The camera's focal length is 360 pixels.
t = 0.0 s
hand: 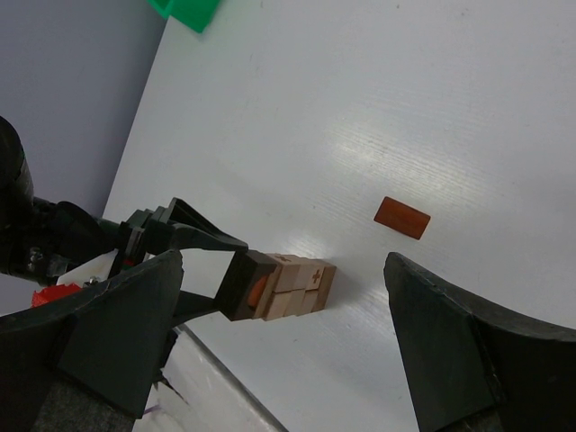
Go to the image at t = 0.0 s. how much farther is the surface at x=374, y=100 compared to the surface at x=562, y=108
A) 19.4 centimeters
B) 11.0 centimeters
B

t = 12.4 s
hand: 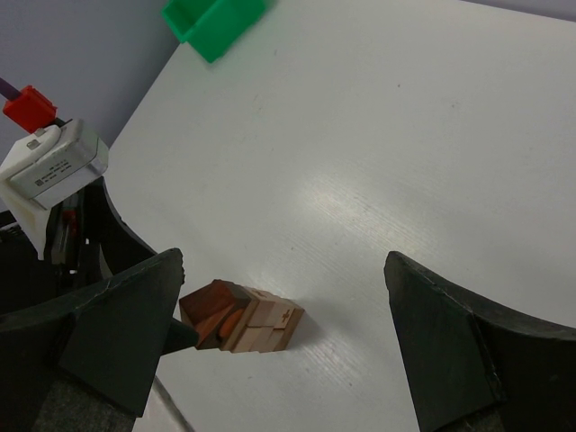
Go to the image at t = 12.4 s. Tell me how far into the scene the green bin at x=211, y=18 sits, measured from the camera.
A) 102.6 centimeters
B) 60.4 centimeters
B

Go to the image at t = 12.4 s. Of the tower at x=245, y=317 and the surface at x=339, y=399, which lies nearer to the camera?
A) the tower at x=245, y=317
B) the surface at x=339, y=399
A

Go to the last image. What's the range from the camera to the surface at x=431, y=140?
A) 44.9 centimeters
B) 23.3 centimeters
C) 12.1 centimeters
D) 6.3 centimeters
A

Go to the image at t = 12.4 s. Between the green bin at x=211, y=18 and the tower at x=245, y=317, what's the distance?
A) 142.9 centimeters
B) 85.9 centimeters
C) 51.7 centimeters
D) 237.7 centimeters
C

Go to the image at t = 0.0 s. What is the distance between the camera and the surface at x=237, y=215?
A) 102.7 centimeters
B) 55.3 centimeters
B

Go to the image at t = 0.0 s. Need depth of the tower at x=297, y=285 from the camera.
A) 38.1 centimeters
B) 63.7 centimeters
A

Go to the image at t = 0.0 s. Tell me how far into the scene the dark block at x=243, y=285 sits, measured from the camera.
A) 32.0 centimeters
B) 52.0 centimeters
A

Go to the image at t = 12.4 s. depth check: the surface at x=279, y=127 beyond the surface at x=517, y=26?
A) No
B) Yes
B

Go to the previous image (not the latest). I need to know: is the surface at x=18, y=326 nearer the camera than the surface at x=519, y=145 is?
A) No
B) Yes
B

